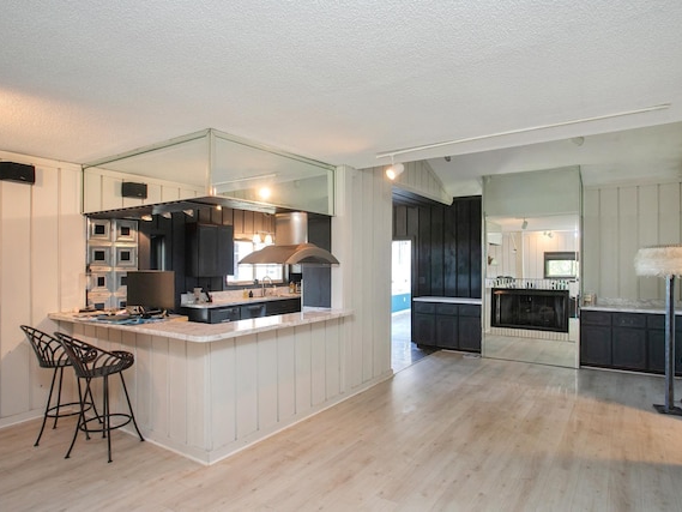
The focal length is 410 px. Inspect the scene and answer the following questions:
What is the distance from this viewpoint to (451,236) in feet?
23.5

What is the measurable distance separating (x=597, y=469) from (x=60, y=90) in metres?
4.25

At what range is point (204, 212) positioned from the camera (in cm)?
614

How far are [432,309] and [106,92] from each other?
558 centimetres

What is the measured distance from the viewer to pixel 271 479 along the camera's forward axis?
2.80 metres

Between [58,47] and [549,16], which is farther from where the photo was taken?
[58,47]

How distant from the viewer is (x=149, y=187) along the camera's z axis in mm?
4639

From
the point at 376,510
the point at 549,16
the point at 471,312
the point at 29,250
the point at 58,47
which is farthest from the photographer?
the point at 471,312

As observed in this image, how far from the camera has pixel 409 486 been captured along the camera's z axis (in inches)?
105

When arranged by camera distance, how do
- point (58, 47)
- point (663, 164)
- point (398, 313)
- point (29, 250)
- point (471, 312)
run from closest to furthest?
point (58, 47) → point (29, 250) → point (663, 164) → point (471, 312) → point (398, 313)

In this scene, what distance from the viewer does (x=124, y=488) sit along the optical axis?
8.93 ft

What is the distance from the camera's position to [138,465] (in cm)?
302

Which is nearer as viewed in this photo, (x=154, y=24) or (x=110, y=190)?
(x=154, y=24)

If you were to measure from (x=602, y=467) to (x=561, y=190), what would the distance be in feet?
13.2

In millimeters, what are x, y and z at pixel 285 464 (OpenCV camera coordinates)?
(-392, 1498, 2997)

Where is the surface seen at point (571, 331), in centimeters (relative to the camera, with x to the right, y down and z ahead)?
(323, 106, 569)

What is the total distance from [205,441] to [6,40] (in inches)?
104

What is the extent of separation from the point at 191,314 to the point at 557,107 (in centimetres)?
511

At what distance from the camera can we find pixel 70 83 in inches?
95.9

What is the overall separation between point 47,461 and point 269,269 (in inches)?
176

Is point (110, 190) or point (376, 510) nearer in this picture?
point (376, 510)

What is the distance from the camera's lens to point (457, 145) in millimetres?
3643

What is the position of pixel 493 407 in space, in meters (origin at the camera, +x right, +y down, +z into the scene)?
(1.53, 1.51, 4.09)
